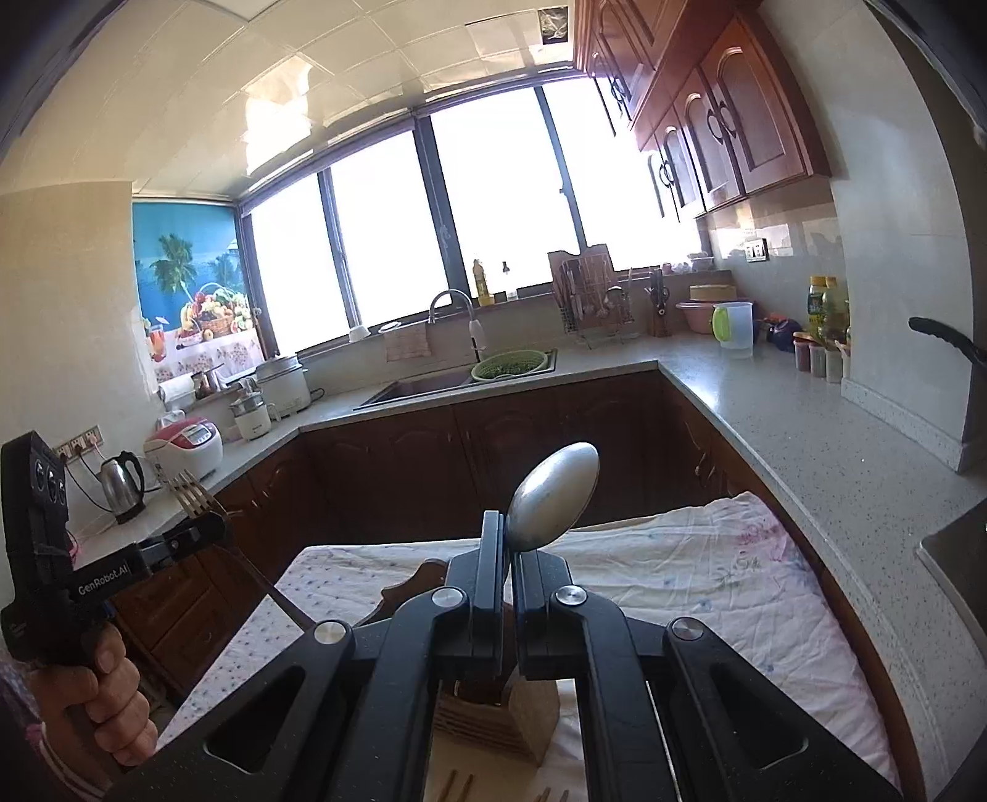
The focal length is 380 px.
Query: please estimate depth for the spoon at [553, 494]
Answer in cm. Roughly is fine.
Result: 10 cm, roughly.
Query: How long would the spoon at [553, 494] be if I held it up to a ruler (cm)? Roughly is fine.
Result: 4 cm, roughly.
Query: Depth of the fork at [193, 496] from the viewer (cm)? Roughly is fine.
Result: Depth: 19 cm.
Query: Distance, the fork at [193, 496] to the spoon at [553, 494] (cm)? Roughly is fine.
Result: The distance is about 24 cm.
